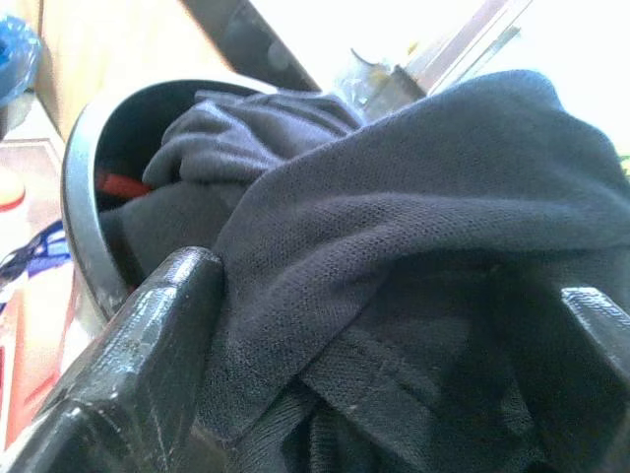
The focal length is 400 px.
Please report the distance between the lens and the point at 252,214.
106 millimeters.

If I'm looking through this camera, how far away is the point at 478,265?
97 millimeters.

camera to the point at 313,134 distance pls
179 millimeters.

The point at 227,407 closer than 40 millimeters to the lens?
No.

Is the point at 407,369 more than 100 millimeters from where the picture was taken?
No.

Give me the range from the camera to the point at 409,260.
92 millimeters.

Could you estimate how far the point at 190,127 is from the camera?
177 millimeters.

